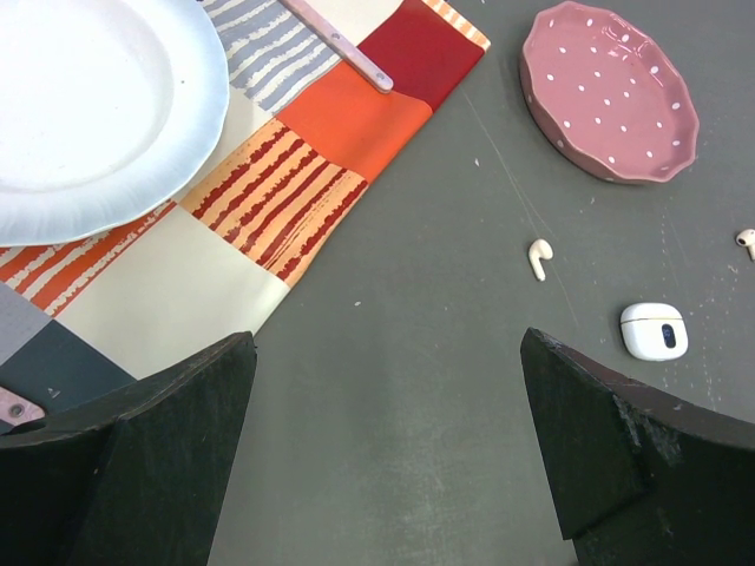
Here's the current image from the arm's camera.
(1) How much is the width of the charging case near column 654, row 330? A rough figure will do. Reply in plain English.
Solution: Close to 0.05 m.
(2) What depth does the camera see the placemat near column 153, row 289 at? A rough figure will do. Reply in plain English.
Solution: Close to 0.26 m.
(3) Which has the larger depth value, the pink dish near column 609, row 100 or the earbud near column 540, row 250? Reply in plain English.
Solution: Looks like the pink dish.
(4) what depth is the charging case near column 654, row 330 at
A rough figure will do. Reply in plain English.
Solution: 0.35 m or so.
